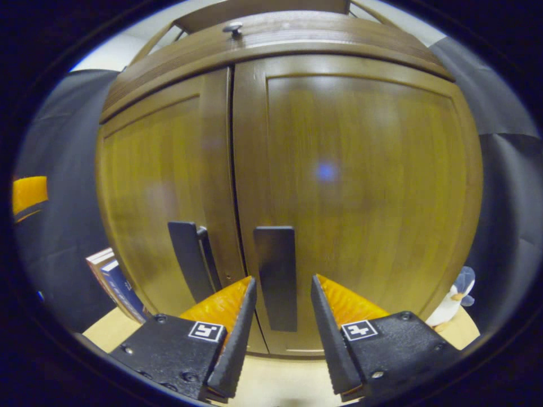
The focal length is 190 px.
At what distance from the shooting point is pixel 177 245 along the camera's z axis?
0.483 ft

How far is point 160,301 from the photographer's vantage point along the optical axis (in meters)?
0.25

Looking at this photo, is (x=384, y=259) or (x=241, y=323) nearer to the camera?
(x=241, y=323)

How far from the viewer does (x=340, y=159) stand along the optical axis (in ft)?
0.47

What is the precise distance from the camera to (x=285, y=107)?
142 millimetres

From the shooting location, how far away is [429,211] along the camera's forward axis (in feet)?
0.45

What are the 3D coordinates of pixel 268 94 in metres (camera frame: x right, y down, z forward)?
(-0.004, -0.114, 0.140)

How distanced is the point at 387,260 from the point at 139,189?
305mm

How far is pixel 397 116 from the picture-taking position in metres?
0.12

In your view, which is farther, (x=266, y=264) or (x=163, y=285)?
(x=163, y=285)

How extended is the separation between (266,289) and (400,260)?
0.497 ft

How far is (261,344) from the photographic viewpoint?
23.1 centimetres

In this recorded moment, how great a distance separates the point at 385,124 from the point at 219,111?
0.15m

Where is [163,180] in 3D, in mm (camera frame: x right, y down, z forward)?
(-119, -30, 174)

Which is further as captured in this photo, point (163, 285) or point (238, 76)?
point (163, 285)

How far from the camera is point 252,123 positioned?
149mm

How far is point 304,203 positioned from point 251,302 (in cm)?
10.5

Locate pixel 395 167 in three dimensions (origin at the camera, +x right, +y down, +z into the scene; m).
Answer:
(0.113, -0.039, 0.135)

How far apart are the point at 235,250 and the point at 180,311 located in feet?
0.73

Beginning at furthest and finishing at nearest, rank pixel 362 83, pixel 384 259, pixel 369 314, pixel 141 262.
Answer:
1. pixel 141 262
2. pixel 384 259
3. pixel 362 83
4. pixel 369 314

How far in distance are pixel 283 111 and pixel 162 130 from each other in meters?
0.13

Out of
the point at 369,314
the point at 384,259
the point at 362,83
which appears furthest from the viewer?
the point at 384,259

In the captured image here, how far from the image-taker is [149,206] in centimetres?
18.7
